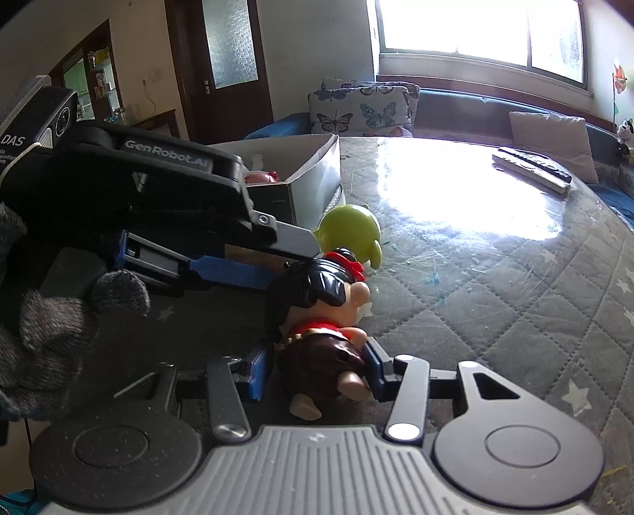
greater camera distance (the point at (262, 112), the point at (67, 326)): point at (262, 112)
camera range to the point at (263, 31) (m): 1.56
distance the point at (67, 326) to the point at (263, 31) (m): 2.31
